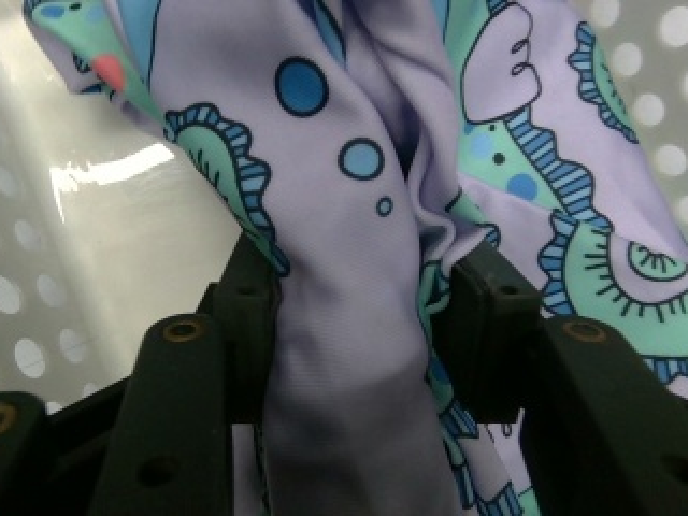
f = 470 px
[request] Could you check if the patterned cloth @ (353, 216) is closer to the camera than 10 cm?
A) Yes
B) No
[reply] A) Yes
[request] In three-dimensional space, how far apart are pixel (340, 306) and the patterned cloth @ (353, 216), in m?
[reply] 0.015 m.
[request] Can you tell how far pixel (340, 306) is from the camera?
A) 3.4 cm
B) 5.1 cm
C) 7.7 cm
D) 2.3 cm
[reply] C) 7.7 cm
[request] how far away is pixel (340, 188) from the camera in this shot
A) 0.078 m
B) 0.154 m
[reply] A) 0.078 m
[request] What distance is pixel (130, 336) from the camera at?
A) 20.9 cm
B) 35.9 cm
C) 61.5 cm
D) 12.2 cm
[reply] D) 12.2 cm
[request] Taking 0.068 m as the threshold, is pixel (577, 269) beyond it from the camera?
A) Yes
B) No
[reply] A) Yes
